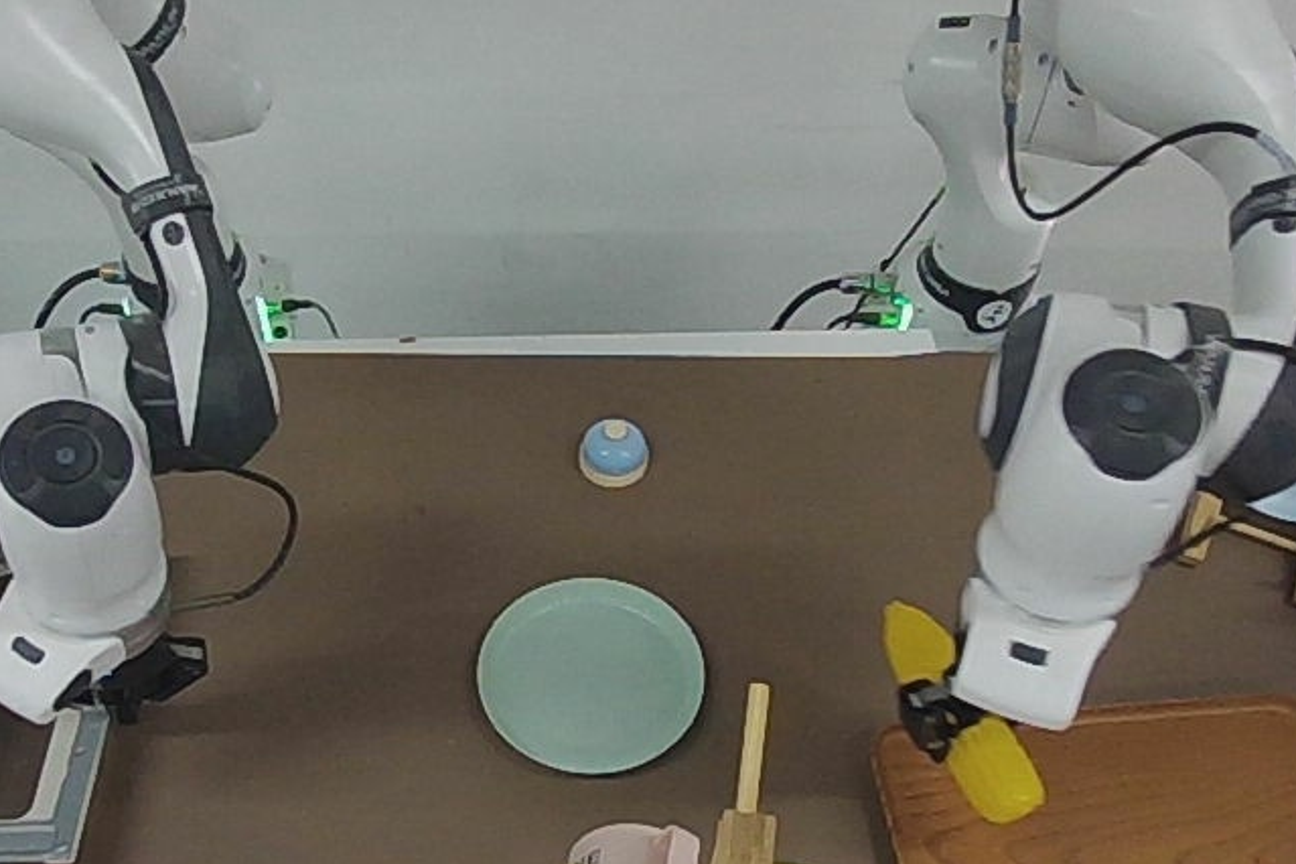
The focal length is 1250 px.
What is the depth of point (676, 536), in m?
1.115
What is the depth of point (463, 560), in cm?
109.7
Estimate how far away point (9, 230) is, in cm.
184.0
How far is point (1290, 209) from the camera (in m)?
0.685
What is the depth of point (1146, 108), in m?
0.729
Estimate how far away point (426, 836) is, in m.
0.943
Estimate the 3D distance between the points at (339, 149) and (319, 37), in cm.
16.9
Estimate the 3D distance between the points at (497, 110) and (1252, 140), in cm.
120.1
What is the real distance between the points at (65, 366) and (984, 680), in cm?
54.5
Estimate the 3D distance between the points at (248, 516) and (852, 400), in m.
0.584
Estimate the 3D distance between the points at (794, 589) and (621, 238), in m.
0.997
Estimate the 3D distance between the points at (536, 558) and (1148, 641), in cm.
52.5
